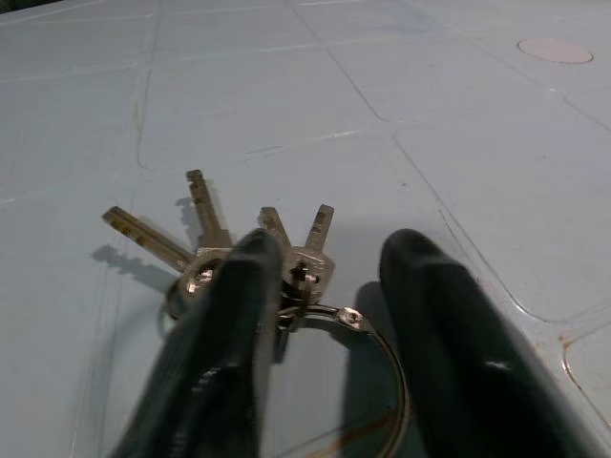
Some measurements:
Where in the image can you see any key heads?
column 287, row 262
